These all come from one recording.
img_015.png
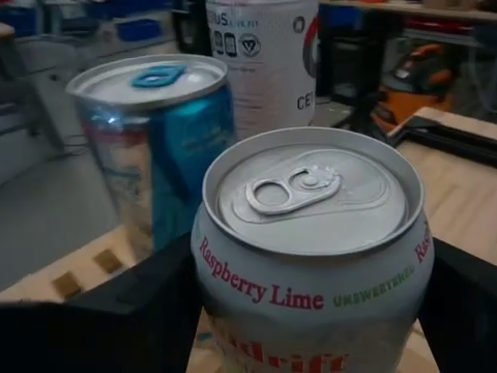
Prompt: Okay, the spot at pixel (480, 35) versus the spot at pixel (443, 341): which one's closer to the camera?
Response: spot at pixel (443, 341)

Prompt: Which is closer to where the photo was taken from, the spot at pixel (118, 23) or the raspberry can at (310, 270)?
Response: raspberry can at (310, 270)

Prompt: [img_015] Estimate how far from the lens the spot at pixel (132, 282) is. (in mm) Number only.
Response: 70

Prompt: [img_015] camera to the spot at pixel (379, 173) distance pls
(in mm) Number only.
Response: 85

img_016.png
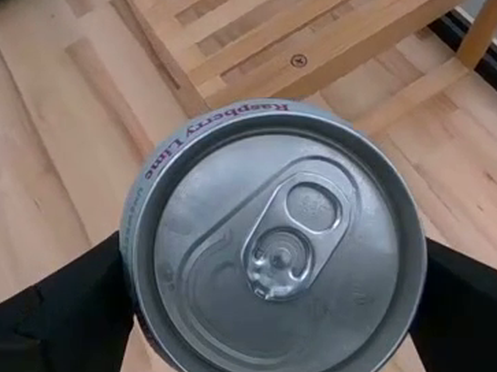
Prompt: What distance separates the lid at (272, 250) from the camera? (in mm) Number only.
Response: 91

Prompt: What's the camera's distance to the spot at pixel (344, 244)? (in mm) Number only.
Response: 92

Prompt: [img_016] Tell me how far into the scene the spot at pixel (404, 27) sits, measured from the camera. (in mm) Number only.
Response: 273

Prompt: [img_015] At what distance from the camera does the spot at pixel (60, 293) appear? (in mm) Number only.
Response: 220

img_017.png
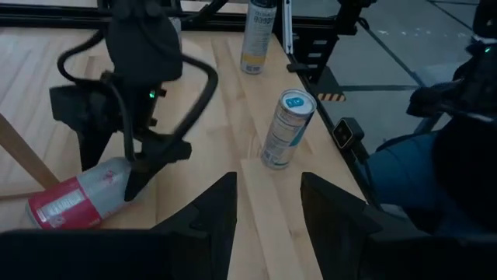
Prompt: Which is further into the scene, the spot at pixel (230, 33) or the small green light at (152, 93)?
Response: spot at pixel (230, 33)

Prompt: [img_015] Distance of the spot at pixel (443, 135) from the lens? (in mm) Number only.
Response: 653

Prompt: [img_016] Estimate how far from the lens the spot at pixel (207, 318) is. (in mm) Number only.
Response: 89

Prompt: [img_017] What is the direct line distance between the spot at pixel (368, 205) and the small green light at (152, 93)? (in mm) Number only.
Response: 280

